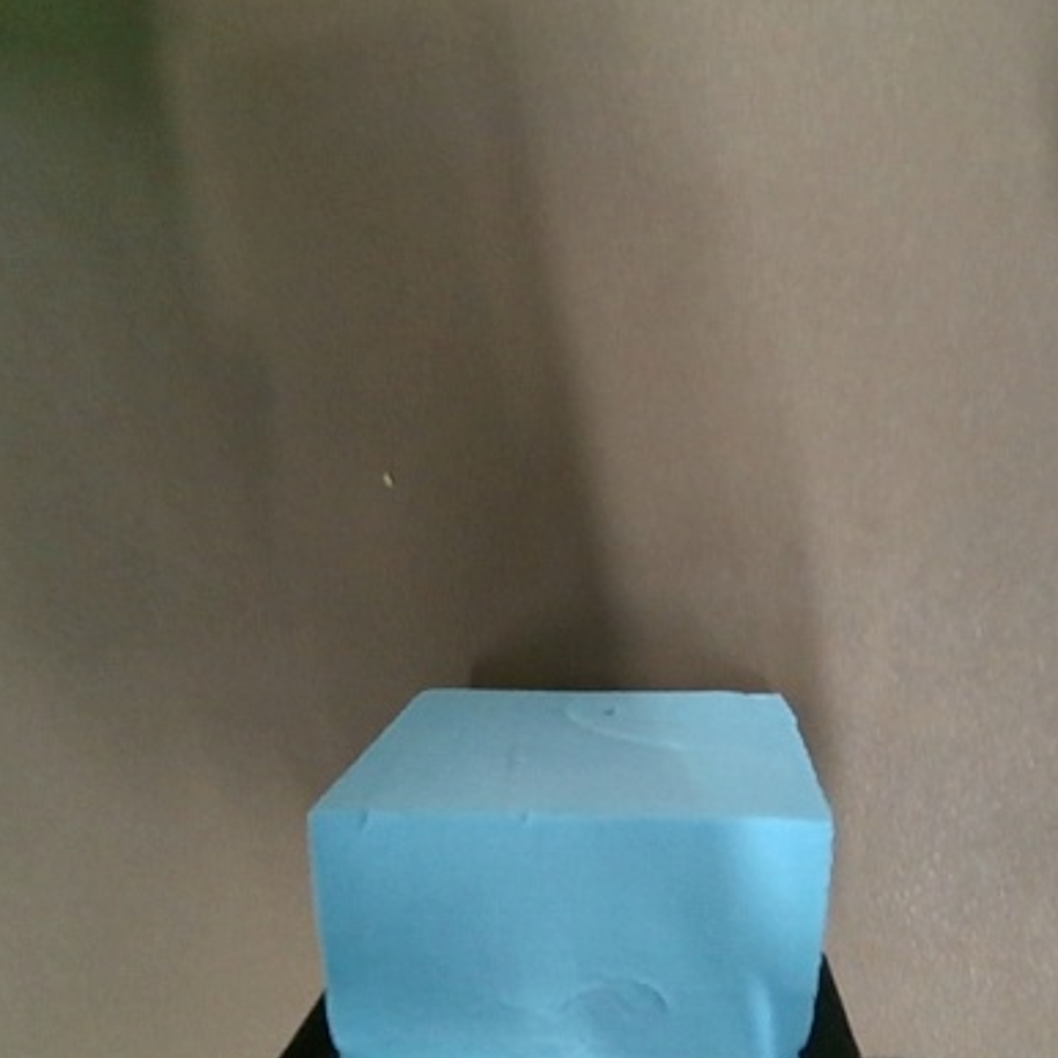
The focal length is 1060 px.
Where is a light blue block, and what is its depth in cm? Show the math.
Location: (571, 886)
Opposite edges: (328, 977), (816, 982)
Apparent size = sqrt((816 - 328)^2 + (982 - 977)^2) = 488 px
Real size: about 5.5 cm
Depth = focal length * real size / apparent size = 1060 * 5.5 / 488 = 11.9 cm
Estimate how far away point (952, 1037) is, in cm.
19.0
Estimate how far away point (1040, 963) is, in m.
0.19
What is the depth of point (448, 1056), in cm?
12.0
